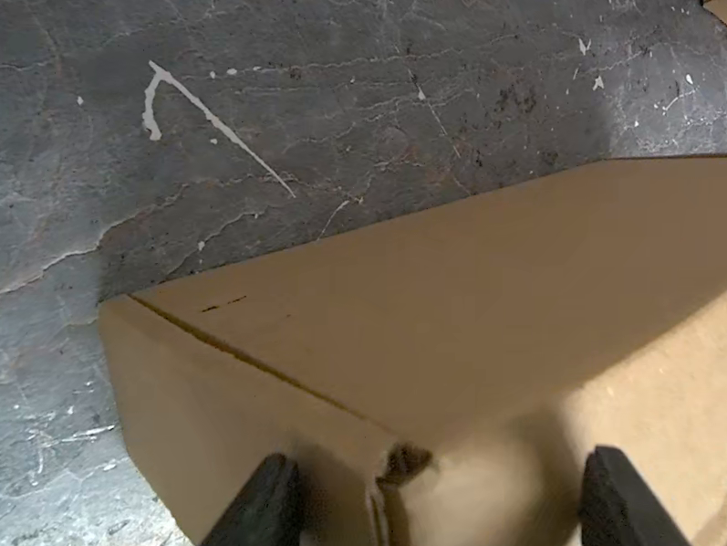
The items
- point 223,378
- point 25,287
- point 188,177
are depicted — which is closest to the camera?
point 223,378

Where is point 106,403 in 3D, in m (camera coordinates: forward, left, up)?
(0.222, 0.081, -0.036)

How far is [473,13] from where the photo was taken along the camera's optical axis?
287 millimetres

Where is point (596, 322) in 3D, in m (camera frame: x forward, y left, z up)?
(0.123, -0.047, -0.009)

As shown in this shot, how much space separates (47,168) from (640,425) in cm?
18.2

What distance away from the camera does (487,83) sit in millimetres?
296

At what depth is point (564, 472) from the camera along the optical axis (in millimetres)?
100

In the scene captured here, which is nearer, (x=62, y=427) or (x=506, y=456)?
(x=506, y=456)

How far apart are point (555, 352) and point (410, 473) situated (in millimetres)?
40

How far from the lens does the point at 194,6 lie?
21.7 cm

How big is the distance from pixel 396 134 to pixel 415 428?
19.3 cm

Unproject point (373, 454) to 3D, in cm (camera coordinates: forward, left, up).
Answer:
(8.9, -0.2, -2.2)

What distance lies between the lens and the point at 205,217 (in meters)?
0.230

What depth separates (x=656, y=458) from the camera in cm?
11.5

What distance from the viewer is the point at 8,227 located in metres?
0.200

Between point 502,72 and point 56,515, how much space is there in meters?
0.245

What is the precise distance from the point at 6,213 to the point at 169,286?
0.167ft

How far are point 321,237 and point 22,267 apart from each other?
10.1 centimetres

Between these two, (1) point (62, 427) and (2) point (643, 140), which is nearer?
(1) point (62, 427)

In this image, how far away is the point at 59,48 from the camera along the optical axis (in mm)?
198

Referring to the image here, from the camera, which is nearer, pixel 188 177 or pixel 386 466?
pixel 386 466

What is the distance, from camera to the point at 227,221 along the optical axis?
0.235 m

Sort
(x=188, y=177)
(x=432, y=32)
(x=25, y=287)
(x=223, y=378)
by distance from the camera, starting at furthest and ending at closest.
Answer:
(x=432, y=32) → (x=188, y=177) → (x=25, y=287) → (x=223, y=378)
